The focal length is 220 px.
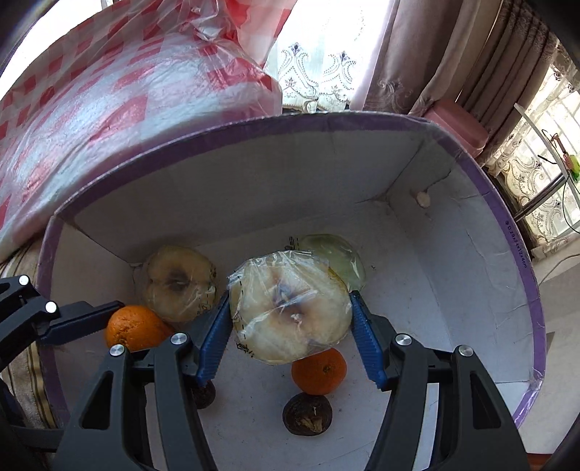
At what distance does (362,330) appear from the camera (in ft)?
0.303

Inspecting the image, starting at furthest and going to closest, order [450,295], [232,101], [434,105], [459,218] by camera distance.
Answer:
[434,105], [450,295], [459,218], [232,101]

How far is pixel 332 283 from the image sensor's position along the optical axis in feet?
0.369

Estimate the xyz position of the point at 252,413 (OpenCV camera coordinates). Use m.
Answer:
(-0.033, 0.145, 0.143)

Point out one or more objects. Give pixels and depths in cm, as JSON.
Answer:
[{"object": "white box", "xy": [471, 275], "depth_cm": 15.1}]

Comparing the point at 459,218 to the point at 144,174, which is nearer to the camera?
the point at 144,174

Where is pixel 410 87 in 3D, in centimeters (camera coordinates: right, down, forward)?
(48.5, -62.5, 65.8)

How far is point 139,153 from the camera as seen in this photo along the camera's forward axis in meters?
0.111

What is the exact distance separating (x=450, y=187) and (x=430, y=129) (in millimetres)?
53

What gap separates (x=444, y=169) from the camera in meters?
0.152

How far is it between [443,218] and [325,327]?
157mm

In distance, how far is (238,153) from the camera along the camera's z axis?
0.128 m

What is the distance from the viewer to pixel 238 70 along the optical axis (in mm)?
146

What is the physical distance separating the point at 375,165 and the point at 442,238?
96mm

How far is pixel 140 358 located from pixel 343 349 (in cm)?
15.8

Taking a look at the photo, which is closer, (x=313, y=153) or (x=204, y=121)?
(x=204, y=121)

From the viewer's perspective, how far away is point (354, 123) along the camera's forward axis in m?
0.130

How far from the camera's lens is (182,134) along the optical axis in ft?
0.387
